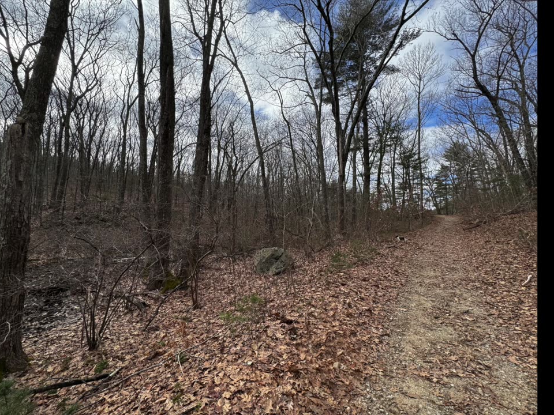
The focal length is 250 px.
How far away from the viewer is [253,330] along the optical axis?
402 centimetres

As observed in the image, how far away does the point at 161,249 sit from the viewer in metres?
5.73

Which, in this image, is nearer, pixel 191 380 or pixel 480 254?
pixel 191 380

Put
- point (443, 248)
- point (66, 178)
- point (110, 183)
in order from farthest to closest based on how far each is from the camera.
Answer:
1. point (110, 183)
2. point (66, 178)
3. point (443, 248)

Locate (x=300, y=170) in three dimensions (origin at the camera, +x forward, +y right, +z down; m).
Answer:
(19.68, 1.76, -2.90)

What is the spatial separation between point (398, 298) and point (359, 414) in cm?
333

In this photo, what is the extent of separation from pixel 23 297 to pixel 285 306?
415cm

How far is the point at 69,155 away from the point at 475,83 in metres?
28.4

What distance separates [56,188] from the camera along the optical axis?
17529 mm

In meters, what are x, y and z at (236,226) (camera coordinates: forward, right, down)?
(9.69, -1.61, 0.77)

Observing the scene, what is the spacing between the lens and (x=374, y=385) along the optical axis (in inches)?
118

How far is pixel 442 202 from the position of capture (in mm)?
37182

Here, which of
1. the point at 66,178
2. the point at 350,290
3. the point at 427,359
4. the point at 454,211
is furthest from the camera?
the point at 454,211

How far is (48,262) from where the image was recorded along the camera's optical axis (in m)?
5.28

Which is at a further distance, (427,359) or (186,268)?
(186,268)

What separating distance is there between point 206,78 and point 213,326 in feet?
25.0

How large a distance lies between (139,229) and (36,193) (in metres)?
16.3

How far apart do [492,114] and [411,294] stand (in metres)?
12.8

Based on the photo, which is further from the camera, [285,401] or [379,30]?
[379,30]

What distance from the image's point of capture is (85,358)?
389 cm

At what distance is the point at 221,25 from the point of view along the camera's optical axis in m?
8.97

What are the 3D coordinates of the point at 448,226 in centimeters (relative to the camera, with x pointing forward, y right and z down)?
(1721, 1121, 128)

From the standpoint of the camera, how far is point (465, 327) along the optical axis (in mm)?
4231
